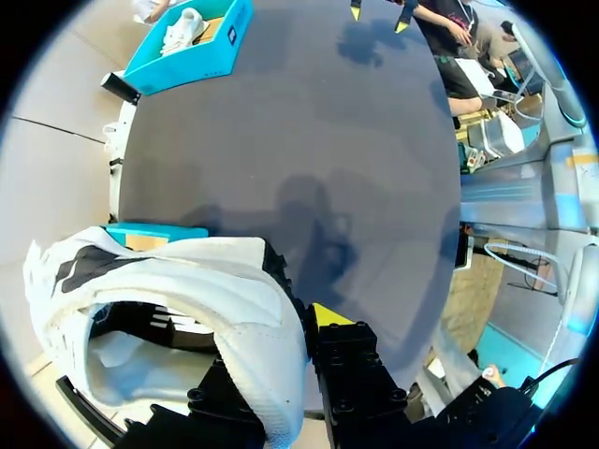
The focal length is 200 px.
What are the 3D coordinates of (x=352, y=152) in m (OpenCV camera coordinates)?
(0.119, -0.166, 0.400)

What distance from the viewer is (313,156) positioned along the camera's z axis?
0.401m

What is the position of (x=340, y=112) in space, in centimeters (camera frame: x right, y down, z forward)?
(9.7, -26.7, 39.2)

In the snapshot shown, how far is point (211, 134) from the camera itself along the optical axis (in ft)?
1.294

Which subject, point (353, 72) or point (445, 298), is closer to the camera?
point (353, 72)

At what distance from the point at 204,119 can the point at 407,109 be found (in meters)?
0.516

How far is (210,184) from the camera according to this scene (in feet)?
1.323

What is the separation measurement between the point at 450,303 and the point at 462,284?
0.194 m

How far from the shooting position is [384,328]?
0.433 meters

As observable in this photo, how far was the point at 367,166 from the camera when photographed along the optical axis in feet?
1.320

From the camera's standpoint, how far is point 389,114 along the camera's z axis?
392 mm

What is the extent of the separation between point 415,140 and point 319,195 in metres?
0.291

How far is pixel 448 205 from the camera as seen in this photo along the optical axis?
16.08 inches

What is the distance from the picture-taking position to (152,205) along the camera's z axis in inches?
15.94

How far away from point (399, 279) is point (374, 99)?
447 mm

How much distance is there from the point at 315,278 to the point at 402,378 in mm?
507

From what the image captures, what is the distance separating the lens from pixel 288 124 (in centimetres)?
39.5

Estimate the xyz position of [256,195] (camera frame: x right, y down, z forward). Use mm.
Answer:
(-86, -71, 406)

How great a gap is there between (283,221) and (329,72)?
1.307 feet
